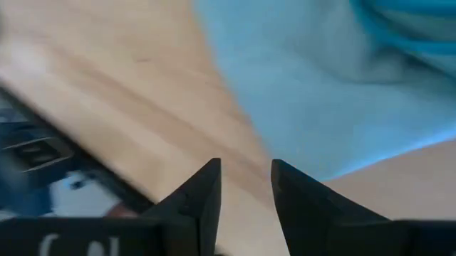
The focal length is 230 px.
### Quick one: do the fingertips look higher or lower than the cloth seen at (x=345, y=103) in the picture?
Lower.

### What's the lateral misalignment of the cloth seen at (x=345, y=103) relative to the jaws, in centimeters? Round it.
Right 6 cm.

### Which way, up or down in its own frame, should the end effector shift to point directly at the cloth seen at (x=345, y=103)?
Up.

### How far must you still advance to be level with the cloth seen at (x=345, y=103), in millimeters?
41 mm.

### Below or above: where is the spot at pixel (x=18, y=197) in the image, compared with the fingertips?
Below.

